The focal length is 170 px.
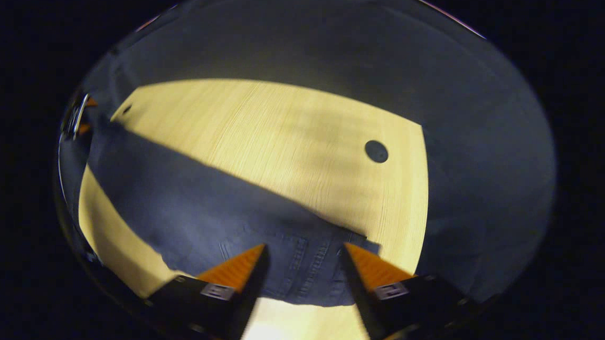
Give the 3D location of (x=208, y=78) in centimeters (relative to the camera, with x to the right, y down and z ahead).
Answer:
(-24.5, -27.8, 33.3)

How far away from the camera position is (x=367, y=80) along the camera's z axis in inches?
10.23

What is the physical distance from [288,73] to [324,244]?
358mm

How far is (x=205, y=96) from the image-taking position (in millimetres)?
307

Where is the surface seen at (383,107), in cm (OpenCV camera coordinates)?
(17.8, -15.9, 31.9)

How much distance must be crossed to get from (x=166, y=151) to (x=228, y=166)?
0.148 metres

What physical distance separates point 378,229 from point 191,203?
0.294 meters

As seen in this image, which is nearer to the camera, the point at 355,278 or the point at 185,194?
the point at 355,278

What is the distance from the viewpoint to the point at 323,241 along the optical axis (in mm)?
213

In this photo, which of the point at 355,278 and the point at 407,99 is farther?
the point at 407,99

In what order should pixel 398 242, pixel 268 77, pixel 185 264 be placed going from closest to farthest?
pixel 185 264 → pixel 398 242 → pixel 268 77

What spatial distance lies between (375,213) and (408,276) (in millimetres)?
177

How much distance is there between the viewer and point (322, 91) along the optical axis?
33.0cm

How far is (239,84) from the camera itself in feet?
1.067

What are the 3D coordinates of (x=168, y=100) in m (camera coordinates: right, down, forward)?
(-0.353, -0.215, 0.304)

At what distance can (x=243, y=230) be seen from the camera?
0.684 ft

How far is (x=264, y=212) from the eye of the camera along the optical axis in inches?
8.75

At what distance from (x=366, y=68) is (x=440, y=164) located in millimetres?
346

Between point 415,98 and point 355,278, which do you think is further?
point 415,98

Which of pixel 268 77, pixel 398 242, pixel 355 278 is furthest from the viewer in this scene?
pixel 268 77

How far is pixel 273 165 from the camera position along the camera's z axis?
25.4cm

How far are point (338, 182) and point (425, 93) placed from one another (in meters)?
0.262

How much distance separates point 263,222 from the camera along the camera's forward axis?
21.6 centimetres
